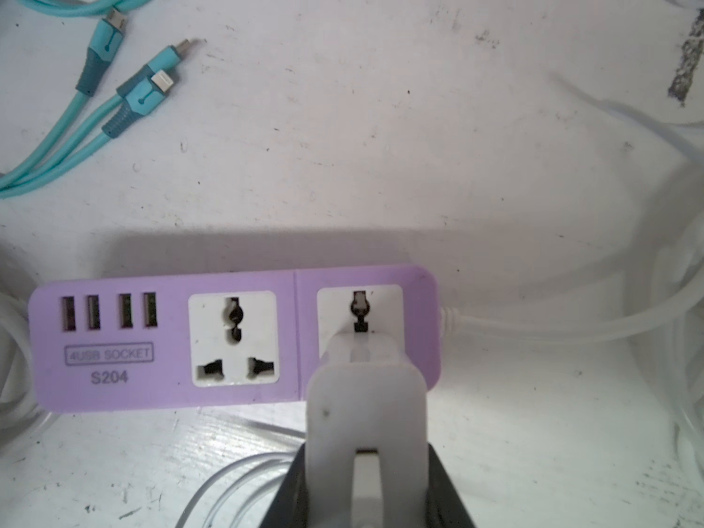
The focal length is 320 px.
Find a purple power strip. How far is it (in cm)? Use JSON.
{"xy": [112, 367], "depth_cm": 12.2}
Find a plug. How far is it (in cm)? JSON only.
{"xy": [106, 40], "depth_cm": 14.4}
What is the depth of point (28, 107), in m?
0.15
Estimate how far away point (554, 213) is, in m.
0.15
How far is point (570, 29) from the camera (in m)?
0.15
